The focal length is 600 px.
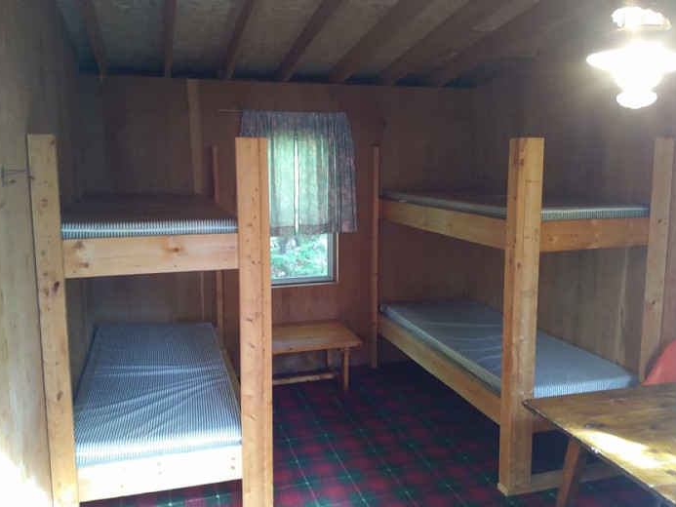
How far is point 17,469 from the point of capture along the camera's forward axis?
1.89 meters

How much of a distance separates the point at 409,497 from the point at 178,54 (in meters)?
3.06

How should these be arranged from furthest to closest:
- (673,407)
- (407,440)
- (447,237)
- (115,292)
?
1. (447,237)
2. (115,292)
3. (407,440)
4. (673,407)

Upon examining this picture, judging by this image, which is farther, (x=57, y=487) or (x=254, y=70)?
(x=254, y=70)

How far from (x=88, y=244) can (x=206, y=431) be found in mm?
893

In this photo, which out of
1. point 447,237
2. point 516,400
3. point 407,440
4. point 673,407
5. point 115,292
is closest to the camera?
point 673,407

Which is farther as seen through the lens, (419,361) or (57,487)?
(419,361)

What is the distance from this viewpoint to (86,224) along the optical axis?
2.30 m

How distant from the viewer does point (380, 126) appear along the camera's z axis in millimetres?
4701

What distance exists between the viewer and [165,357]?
136 inches

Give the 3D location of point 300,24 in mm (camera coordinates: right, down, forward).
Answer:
(-224, -1379, 3595)

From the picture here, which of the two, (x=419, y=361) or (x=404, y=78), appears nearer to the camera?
(x=419, y=361)

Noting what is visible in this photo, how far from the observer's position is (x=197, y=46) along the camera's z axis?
3.83 m

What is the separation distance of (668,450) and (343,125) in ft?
10.7

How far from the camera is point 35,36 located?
2.54m

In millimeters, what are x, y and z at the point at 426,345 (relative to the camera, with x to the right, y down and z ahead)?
(580, 602, 3910)

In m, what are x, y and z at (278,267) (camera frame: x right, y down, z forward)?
(-0.47, 0.11, 4.69)

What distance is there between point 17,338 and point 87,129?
2.42 meters

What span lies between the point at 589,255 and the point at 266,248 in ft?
7.09

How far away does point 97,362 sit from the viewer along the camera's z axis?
3366 millimetres

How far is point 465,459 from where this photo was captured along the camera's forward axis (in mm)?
3298

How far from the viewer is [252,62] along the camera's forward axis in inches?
164

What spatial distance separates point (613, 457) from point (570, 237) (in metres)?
1.33
